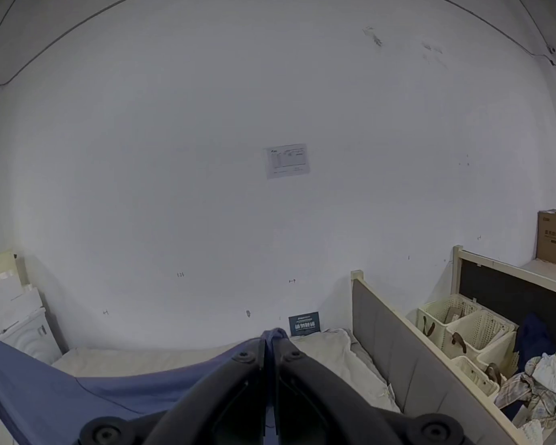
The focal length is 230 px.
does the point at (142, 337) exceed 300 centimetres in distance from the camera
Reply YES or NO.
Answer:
NO
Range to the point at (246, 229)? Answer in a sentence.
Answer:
It's roughly 116.7 centimetres from the lens.
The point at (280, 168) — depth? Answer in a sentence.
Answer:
The camera is 115.3 centimetres from the point at (280, 168).
